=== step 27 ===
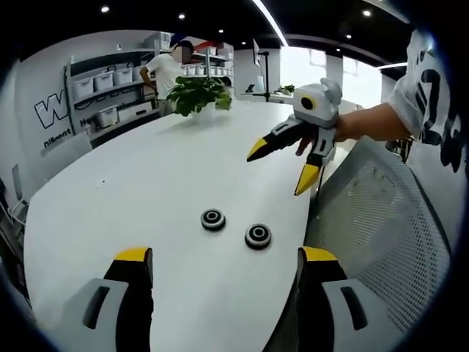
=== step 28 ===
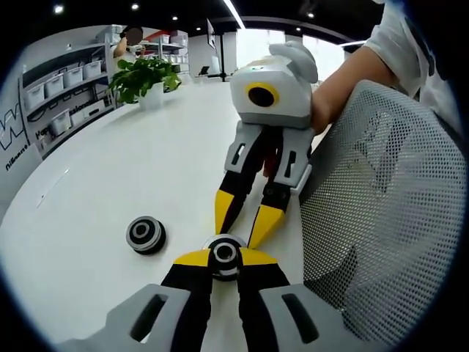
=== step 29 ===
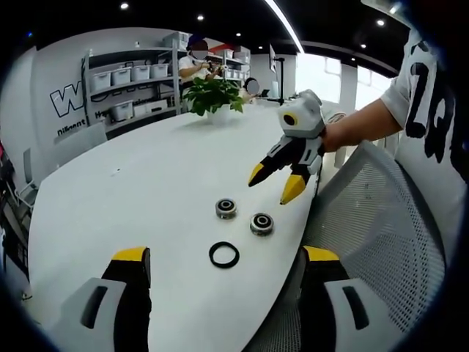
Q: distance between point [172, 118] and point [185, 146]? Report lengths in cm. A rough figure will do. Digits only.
74
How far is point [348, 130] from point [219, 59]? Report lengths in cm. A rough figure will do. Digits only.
386
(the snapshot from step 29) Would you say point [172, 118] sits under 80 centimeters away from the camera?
no
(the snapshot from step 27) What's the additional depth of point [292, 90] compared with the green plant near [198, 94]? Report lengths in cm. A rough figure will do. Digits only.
256
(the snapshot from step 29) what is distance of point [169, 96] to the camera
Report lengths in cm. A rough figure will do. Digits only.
251
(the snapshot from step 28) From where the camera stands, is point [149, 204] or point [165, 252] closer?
point [165, 252]
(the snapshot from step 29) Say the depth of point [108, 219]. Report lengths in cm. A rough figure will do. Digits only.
27
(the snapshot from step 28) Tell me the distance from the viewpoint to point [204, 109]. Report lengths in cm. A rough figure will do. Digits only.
53
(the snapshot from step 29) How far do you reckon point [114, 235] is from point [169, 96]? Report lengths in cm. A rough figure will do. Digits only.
297
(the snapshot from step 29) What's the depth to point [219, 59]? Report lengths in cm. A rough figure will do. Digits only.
291
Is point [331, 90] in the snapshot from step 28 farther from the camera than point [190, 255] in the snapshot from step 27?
no
